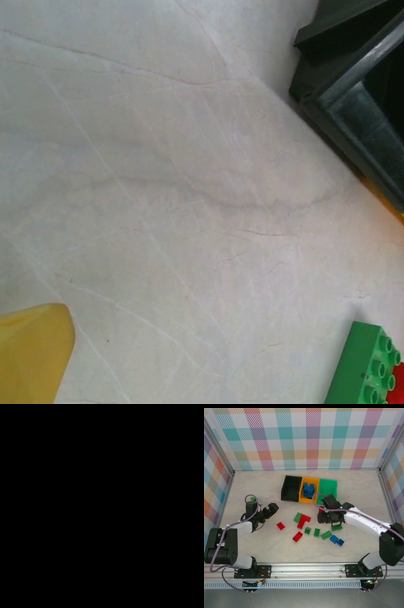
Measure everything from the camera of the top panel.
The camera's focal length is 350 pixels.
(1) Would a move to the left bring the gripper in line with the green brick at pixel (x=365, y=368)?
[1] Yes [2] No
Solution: 2
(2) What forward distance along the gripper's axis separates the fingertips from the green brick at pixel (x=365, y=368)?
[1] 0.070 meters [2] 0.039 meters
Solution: 1
